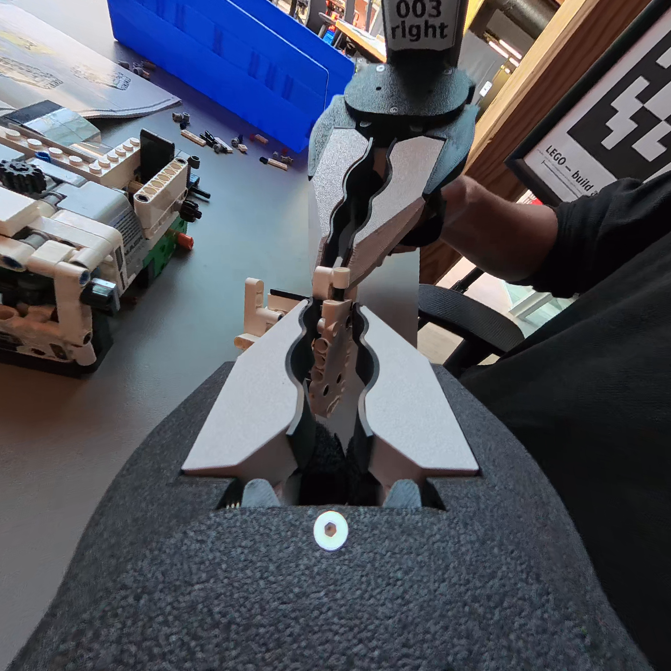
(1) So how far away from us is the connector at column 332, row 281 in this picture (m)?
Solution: Roughly 0.128 m from the viewpoint.
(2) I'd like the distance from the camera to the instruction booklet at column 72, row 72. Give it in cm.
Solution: Close to 27.7 cm.
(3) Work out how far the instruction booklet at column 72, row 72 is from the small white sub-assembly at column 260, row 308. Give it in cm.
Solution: That's roughly 34.5 cm.
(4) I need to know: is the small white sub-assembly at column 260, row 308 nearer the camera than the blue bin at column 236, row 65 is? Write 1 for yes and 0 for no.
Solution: 1
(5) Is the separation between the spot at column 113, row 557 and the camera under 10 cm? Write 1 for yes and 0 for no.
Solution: 1
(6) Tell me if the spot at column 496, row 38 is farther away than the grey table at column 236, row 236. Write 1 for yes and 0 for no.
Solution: 1
